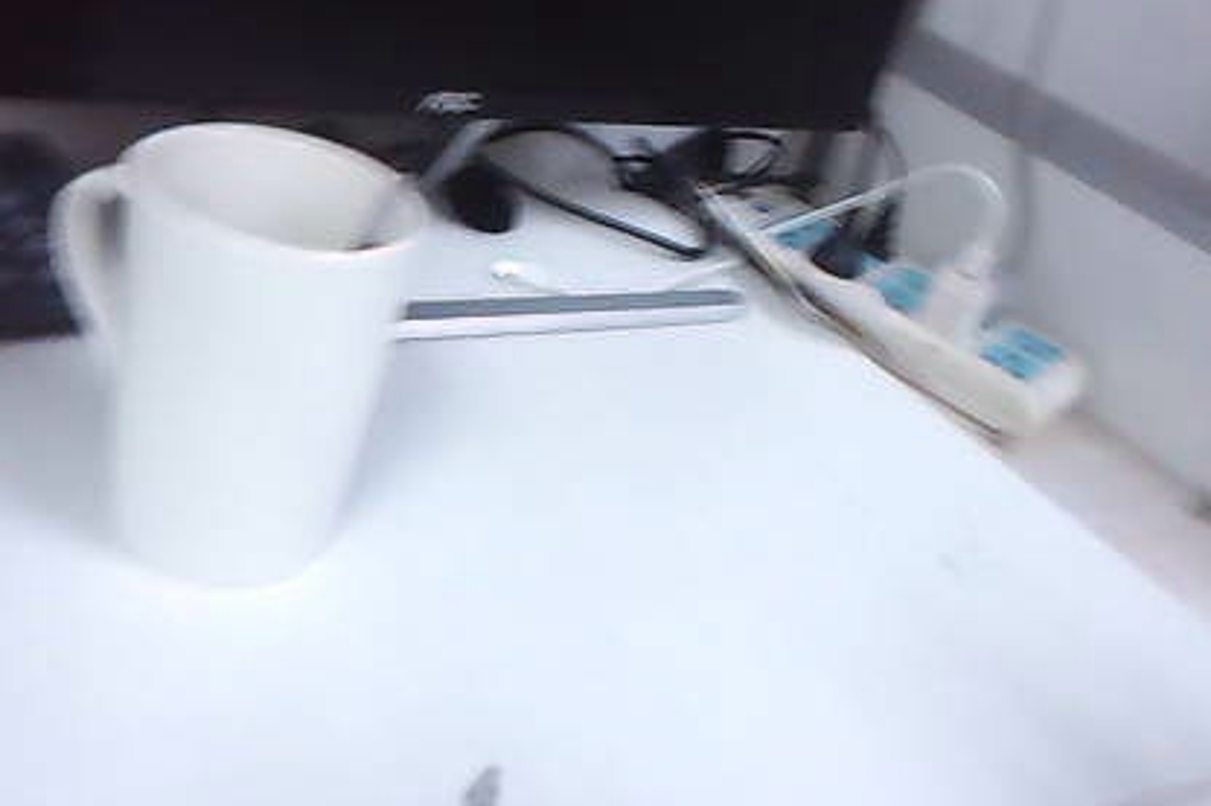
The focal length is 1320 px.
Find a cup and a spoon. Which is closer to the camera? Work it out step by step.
Cup: at (237, 376), depth ≈ 36.5 cm
Spoon: at (397, 190), depth ≈ 40.3 cm
Compare the depths: 36.5 < 40.3
Closer to the camera: cup
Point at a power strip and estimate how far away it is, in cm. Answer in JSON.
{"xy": [959, 359], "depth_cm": 79.2}
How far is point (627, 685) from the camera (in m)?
0.425
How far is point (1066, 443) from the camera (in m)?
0.809
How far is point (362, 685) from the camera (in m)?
0.391
